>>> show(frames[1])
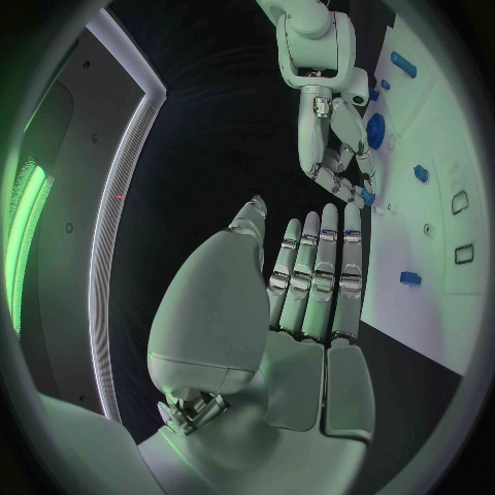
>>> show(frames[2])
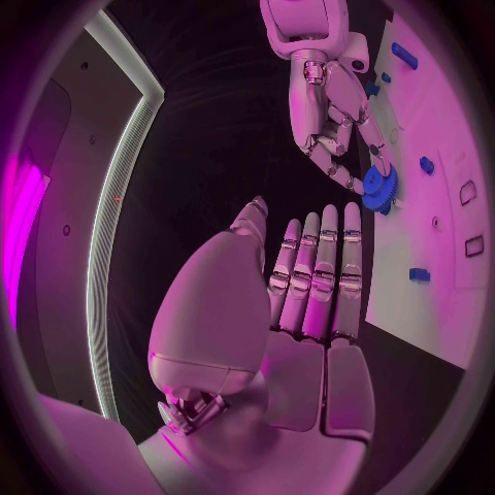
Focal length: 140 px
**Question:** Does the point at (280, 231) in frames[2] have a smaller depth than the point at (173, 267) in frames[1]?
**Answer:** Yes

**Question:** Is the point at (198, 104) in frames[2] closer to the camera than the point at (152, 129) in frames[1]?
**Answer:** Yes

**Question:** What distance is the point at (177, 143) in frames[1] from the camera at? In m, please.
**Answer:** 0.878 meters

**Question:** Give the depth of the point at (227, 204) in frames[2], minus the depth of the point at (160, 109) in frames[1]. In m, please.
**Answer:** -0.375 meters

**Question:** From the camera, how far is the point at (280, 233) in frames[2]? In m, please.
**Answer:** 0.616 meters

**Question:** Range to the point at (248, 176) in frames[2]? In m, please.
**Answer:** 0.689 meters

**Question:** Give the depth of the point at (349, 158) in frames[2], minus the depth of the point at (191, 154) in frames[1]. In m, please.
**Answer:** -0.268 meters

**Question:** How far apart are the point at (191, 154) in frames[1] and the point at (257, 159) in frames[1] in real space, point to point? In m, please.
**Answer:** 0.467 meters

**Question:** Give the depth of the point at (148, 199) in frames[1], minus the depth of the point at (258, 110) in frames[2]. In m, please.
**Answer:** 0.135 meters

